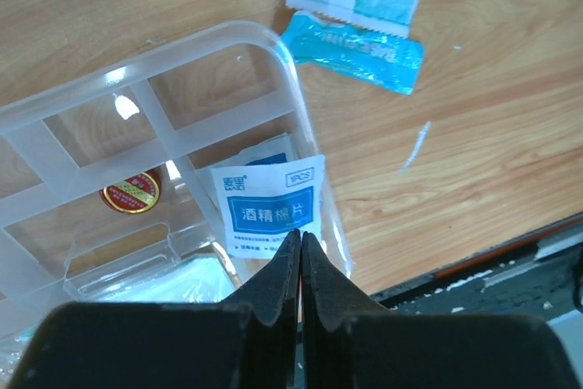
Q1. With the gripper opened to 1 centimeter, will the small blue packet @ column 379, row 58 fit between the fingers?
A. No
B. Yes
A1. A. No

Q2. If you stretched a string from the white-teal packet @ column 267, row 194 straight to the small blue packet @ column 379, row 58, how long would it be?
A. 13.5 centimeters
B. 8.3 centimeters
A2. B. 8.3 centimeters

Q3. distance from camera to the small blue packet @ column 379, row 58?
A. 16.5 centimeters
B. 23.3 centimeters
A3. A. 16.5 centimeters

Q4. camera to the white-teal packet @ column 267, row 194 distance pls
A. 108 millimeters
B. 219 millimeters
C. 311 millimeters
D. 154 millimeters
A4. D. 154 millimeters

